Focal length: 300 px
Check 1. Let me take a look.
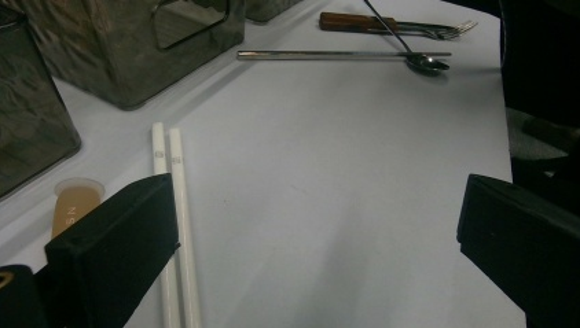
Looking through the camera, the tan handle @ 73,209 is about 5.4 in away.
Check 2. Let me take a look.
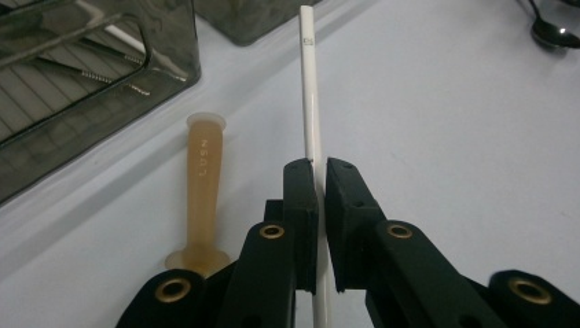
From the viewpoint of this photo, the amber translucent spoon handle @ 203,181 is 5.7 in away.
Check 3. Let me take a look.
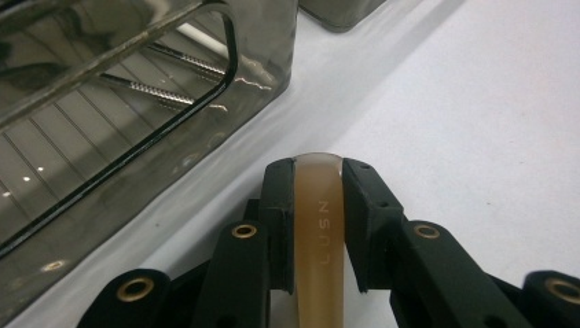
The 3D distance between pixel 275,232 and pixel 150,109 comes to 3.3 in.
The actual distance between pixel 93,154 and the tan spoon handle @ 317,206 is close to 3.6 in.
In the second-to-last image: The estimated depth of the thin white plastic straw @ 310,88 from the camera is 5.0 in.
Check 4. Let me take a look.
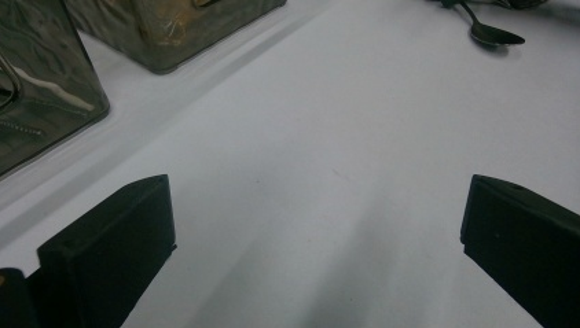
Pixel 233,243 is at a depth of 5.2 in.
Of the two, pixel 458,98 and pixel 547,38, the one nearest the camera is pixel 458,98.
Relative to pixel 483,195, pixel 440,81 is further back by 5.8 in.
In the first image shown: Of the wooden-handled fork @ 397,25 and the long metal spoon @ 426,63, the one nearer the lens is the long metal spoon.
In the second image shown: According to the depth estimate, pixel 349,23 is 9.7 in from the camera.
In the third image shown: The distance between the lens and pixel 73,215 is 3.1 in.
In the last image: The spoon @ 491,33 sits 10.4 in from the camera.
